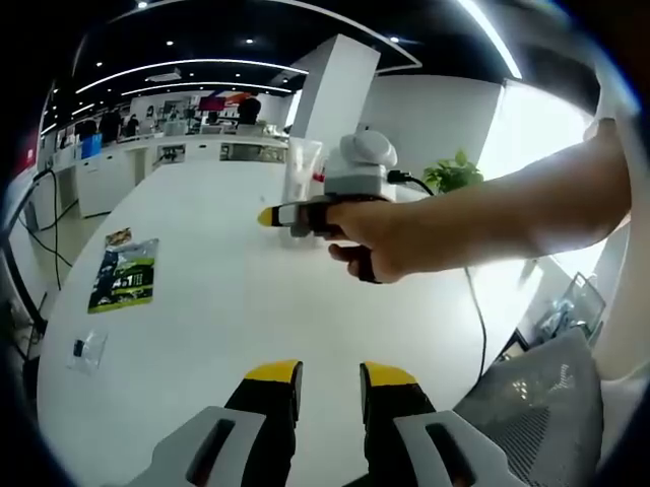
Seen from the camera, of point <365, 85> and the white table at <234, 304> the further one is point <365, 85>.
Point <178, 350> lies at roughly 168 mm from the camera.
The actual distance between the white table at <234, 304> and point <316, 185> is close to 239 mm.
